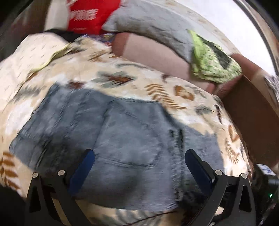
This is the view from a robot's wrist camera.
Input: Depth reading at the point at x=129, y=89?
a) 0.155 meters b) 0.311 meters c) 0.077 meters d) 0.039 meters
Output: b) 0.311 meters
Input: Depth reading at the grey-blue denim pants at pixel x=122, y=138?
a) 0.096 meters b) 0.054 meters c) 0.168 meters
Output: c) 0.168 meters
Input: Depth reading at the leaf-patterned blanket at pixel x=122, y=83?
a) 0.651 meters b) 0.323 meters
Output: b) 0.323 meters
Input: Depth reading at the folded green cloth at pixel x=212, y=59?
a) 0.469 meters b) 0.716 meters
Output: a) 0.469 meters
